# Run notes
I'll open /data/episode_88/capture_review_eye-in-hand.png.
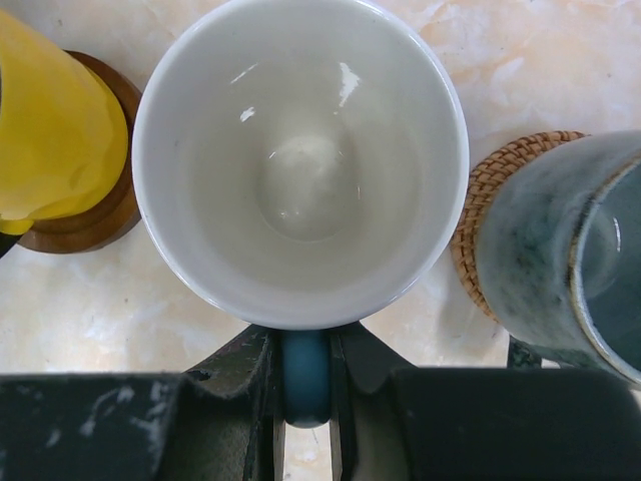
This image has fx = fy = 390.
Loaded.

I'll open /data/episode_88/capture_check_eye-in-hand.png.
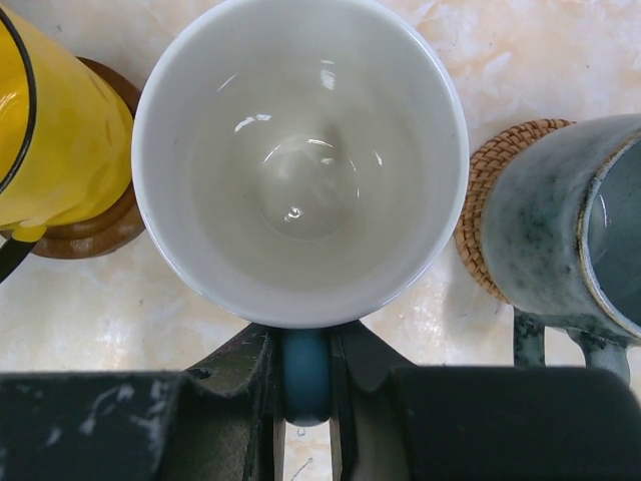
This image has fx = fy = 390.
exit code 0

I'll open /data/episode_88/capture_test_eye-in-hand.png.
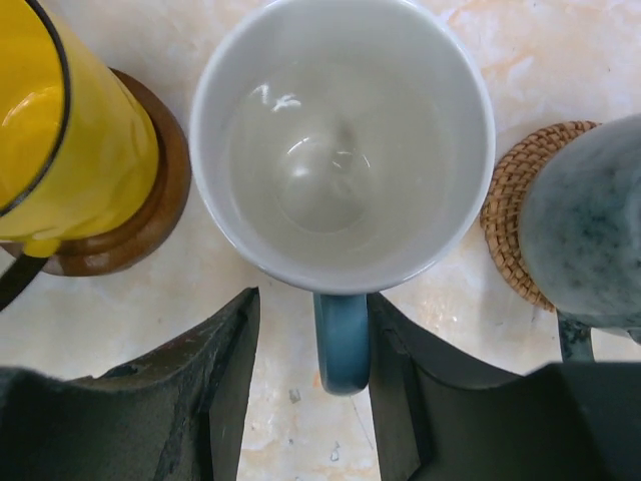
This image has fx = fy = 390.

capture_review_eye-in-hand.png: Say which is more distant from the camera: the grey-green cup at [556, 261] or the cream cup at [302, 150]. The cream cup
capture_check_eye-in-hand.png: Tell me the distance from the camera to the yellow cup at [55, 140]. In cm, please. 13.8 centimetres
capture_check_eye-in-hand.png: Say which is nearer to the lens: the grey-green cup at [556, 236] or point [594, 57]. The grey-green cup at [556, 236]
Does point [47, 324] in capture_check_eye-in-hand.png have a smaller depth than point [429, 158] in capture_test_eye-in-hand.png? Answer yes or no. No
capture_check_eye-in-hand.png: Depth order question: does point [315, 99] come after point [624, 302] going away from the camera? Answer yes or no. No
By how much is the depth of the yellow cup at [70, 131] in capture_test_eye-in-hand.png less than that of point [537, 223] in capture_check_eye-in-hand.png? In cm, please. 2.9 centimetres
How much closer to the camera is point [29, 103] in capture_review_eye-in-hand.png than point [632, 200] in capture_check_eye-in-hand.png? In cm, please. 6.2 centimetres
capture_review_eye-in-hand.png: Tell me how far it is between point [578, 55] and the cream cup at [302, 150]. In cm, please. 16.5 centimetres
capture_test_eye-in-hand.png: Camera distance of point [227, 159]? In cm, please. 12.2 centimetres
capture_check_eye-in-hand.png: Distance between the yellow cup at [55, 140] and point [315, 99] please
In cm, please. 9.3 centimetres
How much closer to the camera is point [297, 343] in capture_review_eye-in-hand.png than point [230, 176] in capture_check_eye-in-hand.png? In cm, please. 3.0 centimetres
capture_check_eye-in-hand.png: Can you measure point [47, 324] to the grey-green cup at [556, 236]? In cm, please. 26.2 centimetres
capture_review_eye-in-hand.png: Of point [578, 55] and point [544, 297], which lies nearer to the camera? Point [544, 297]
